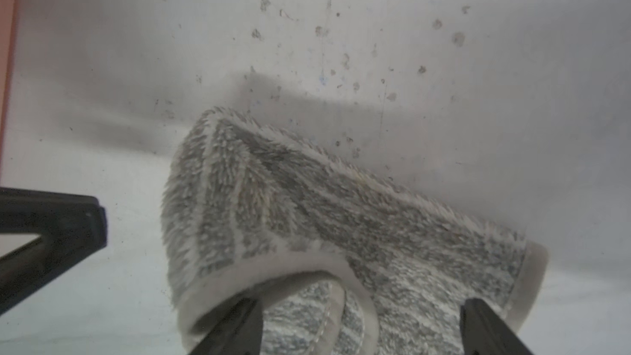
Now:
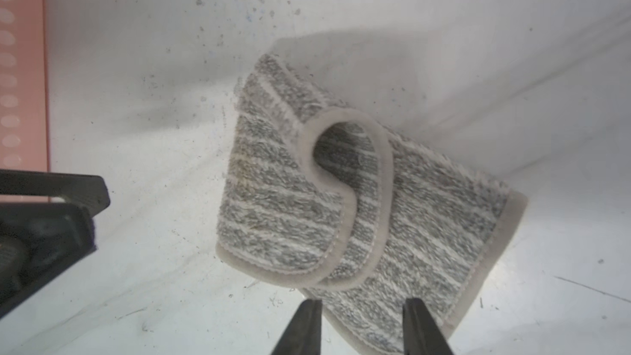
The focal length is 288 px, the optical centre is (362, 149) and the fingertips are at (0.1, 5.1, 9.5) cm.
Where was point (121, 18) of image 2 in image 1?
[137, 12]
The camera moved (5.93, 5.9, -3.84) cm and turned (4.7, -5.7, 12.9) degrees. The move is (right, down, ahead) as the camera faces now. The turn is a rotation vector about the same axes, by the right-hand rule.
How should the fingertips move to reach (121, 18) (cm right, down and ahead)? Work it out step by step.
Match in image 1: (137, 12)
Lens distortion: small
With the camera's turn undone = (137, 12) rotated by (-4.7, 5.7, -12.9) degrees = (165, 93)
Parallax in y = 93 - 18 = 75 px
Pixels from centre = 93 - 149 = -56 px
Depth = (focal length × move down - pixels from centre × move ahead) / parallax = (288 × 5.9 - (-56) × (-3.84)) / 75 = (1699.2 - 215.04) / 75 = 1484.16 / 75 = 19.8 cm
Right of the camera ≈ -16.7 cm
Down from the camera ≈ -8.4 cm
From the fingertips = (right, down, depth) - fingertips = (-16.7, -8.4, 19.8) - (0.1, 5.1, 9.5) = (-16.8, -13.5, 10.3) cm
Is that point where the fingertips would close? no
